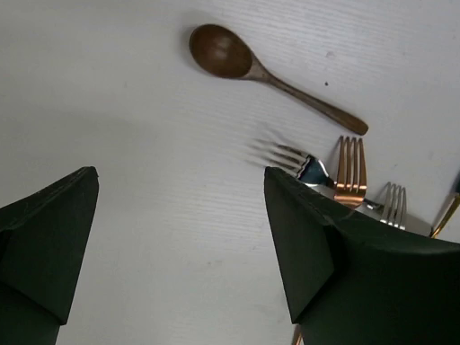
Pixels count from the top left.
Could a small rightward step, from the camera's view, help line the gripper up with the silver fork at <393, 216>? yes
Trimming one side off the image so that the copper fork at <352, 173> stays in, which side goes, the right or left? left
Suppose the gripper grabbed at its current spot and missed the silver fork at <393, 216>; from the camera's view, was the miss to the right or left of the silver fork at <393, 216>? left
